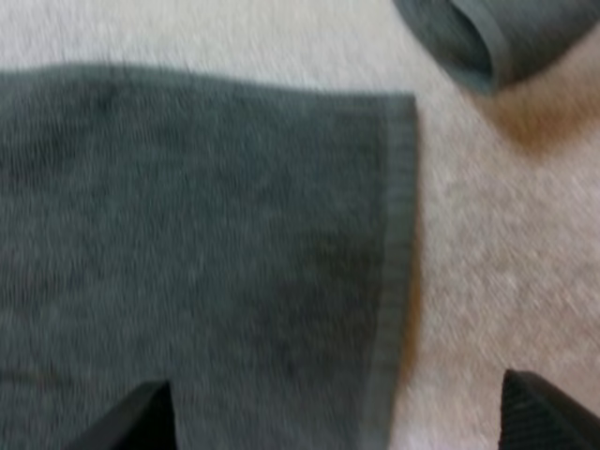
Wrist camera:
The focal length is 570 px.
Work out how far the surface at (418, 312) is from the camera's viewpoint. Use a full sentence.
Seen from the camera, the surface at (418, 312) lies at a depth of 9.8 inches.
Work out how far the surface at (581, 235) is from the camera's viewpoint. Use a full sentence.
The surface at (581, 235) lies at roughly 9.5 inches from the camera.
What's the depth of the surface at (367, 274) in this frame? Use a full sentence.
From where the picture was taken, the surface at (367, 274) is about 9.9 inches away.
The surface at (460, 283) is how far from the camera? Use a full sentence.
From the viewpoint of this photo, the surface at (460, 283) is 9.7 inches away.
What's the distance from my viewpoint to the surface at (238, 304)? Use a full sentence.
Along the camera's viewing axis, the surface at (238, 304) is 10.0 inches out.
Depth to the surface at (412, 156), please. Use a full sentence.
The distance between the lens and the surface at (412, 156) is 9.9 inches.
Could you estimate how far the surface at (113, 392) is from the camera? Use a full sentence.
The camera is separated from the surface at (113, 392) by 10.2 inches.
